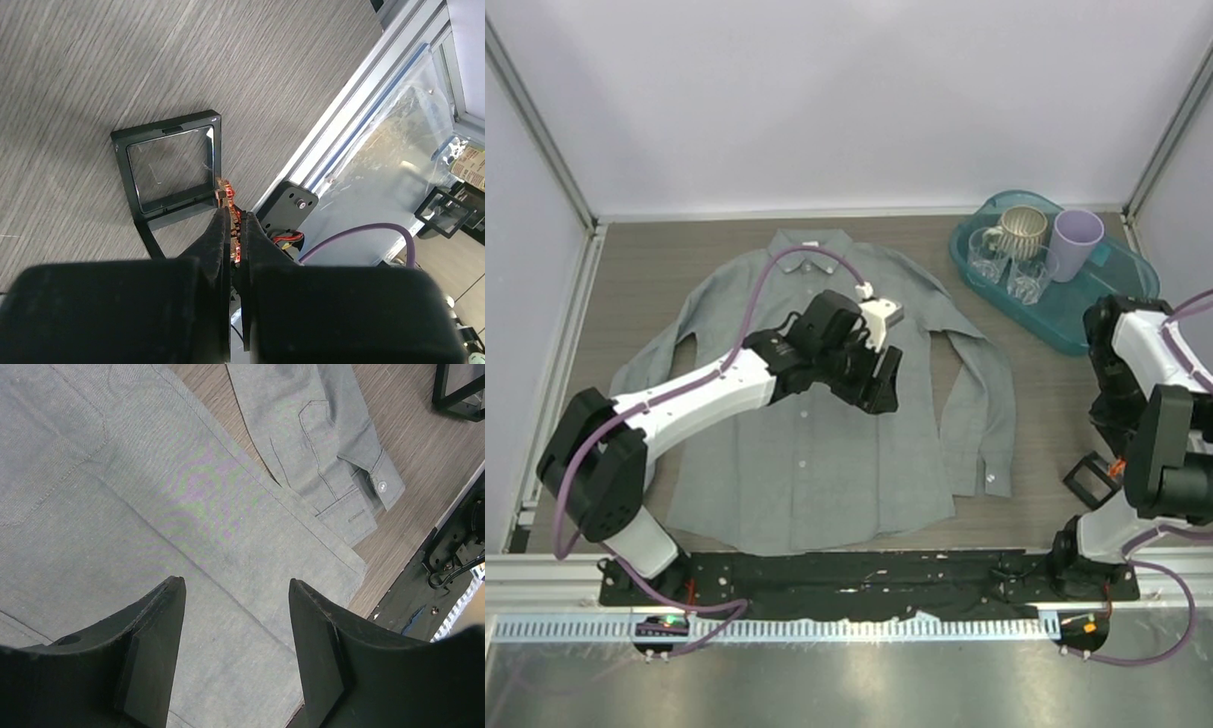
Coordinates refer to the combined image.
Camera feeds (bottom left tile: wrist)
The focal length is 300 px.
### Find the depth of the white button at <380, 486>.
11.7 inches.

### Find the depth of the spot at pixel <302, 614>.
4.6 inches.

### Find the depth of the sleeve cuff at <356, 493>.
11.6 inches.

### Find the depth of the spot at pixel <92, 556>.
8.8 inches.

### Find the depth of the spot at pixel <155, 431>.
9.0 inches.

### Find the depth of the spot at pixel <372, 658>.
2.2 inches.

### Say the depth of the spot at pixel <206, 622>.
10.4 inches.

